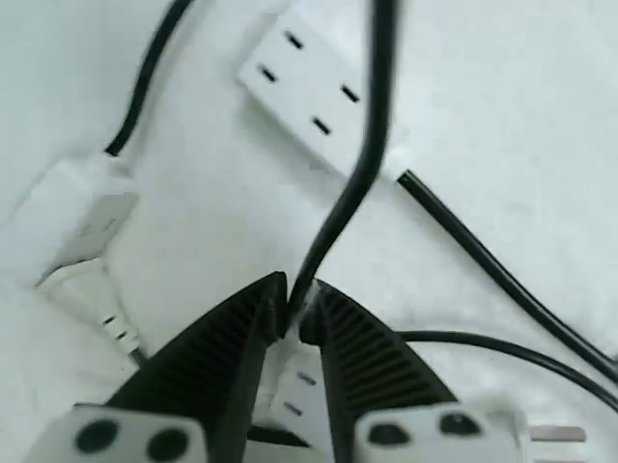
Say whether the white plug at pixel x=76, y=222 sits closer to the lens than the spot at x=349, y=126 does. (Y/N)
Answer: N
Say whether the white outlet block at pixel x=304, y=87 sits closer to the lens than the spot at x=255, y=19 does. (Y/N)
Answer: Y
Say whether the spot at x=537, y=116 sits closer to the lens than the spot at x=106, y=257 does. (Y/N)
Answer: Y
The spot at x=272, y=264 — depth? Use centimetres. Just the number.
Answer: 15.7
How far does the camera sit from the spot at x=382, y=204? Use centimetres. Just the number.
Answer: 14.4
Say the depth of the spot at x=581, y=311. Use centimetres. Just the number.
Answer: 13.5
What's the as-the-crow-flies distance from the spot at x=272, y=264 to the white plug at pixel x=76, y=222? Use centimetres. Just the number.
Answer: 6.9
